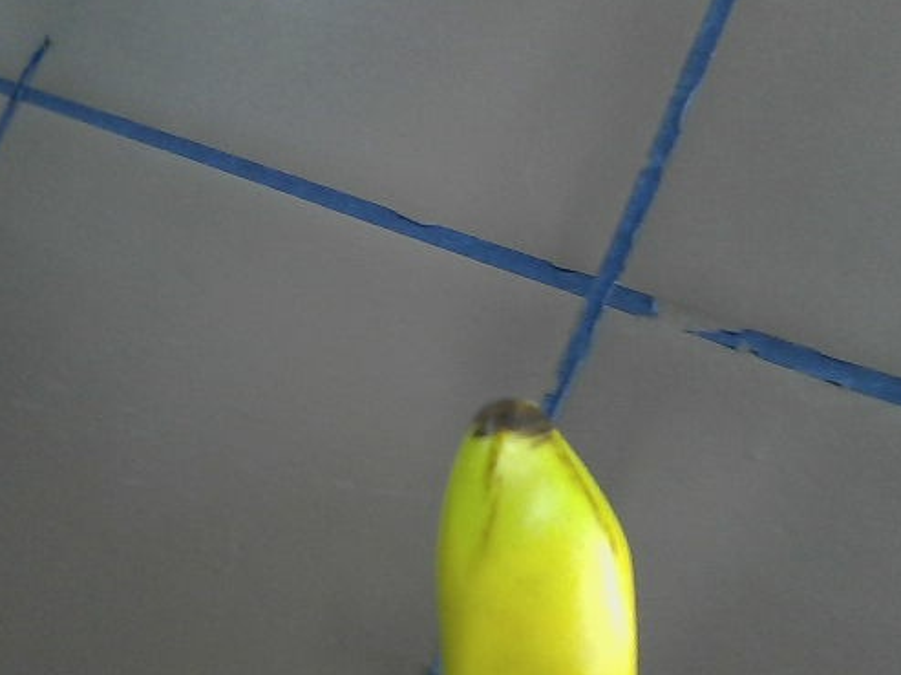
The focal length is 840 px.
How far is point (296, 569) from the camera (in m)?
0.387
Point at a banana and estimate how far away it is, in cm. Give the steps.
Location: (536, 593)
Opposite edges: (440, 602), (633, 596)
Apparent size = √((633 − 440)² + (602 − 596)²) = 193 px
Physical size ≈ 2.7 cm
Depth = focal length × physical size ÷ apparent size = 840 × 2.7 ÷ 193 = 11.8 cm
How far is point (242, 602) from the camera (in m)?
0.394
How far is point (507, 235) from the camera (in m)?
0.388
